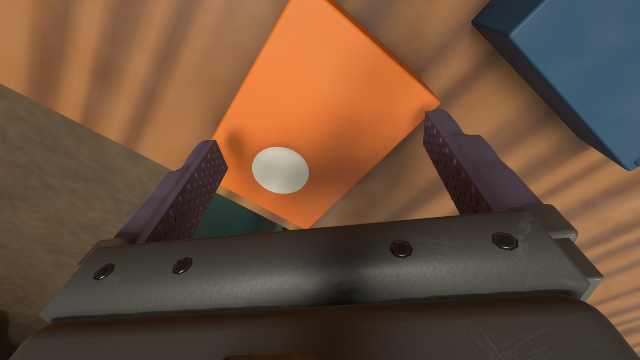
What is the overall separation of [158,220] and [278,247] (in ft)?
0.205

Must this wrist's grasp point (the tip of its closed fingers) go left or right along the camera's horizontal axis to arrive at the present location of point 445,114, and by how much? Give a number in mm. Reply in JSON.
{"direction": "right", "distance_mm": 60}

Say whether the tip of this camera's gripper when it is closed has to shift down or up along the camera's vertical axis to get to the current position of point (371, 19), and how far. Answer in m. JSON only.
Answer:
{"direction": "up", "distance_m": 0.084}

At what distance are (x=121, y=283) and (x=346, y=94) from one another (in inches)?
5.36

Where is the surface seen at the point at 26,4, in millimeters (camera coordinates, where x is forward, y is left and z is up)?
(183, 194, 116)

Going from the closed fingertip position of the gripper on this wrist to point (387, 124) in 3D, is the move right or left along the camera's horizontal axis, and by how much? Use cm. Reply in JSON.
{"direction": "right", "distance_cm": 4.2}

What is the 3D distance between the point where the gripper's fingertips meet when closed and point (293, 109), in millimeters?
31

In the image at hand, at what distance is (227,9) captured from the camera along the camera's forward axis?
0.180 meters

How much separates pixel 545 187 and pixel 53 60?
42.1 centimetres

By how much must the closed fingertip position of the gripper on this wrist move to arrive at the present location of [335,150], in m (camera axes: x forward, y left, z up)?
(0.032, -0.011, -0.001)

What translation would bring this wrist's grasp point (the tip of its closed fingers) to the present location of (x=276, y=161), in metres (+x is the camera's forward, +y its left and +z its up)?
(0.038, 0.029, -0.008)

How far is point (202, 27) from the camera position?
18.7cm

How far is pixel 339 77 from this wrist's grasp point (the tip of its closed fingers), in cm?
3.9

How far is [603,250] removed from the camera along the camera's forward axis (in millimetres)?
305

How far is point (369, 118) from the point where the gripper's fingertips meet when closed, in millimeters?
39

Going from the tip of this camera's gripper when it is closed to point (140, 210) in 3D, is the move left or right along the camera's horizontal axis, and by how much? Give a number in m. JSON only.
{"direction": "left", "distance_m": 0.069}

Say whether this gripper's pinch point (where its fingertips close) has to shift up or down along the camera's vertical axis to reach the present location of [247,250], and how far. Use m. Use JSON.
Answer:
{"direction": "down", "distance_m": 0.038}

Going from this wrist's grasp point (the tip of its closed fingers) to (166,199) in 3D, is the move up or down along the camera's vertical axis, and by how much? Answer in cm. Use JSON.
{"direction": "down", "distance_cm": 2.9}

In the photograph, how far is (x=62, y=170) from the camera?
1.350 metres

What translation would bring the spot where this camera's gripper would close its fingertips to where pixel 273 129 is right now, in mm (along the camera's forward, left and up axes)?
(25, 29, 11)
